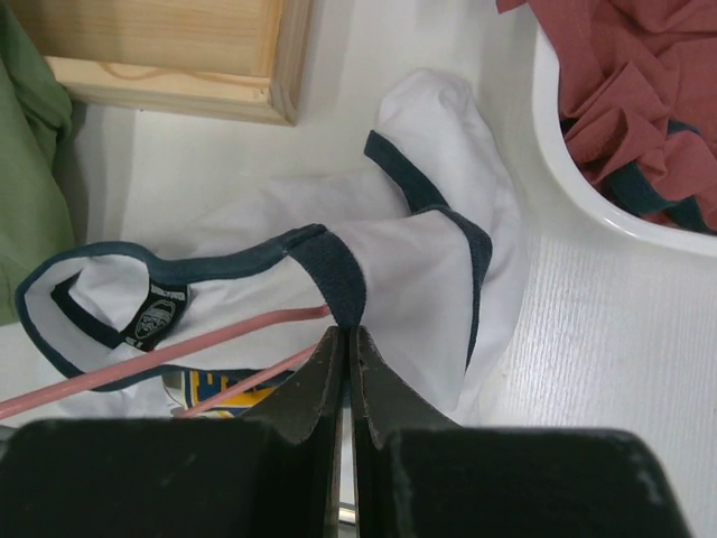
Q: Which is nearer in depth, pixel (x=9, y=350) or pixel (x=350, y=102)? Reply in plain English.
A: Pixel (x=350, y=102) is nearer the lens.
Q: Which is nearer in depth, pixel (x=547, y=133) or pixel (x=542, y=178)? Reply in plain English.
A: Pixel (x=547, y=133) is nearer the lens.
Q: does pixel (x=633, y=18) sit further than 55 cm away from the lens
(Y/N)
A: N.
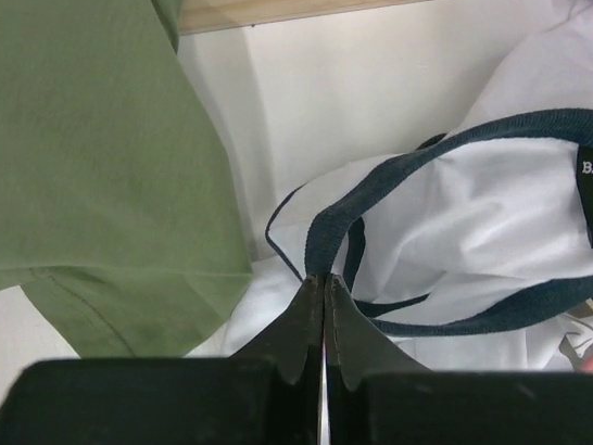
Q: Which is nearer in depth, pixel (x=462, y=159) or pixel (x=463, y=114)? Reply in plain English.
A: Pixel (x=462, y=159) is nearer the lens.
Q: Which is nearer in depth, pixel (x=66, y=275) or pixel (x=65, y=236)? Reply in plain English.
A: Pixel (x=65, y=236) is nearer the lens.
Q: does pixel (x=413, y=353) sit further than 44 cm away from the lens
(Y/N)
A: N.
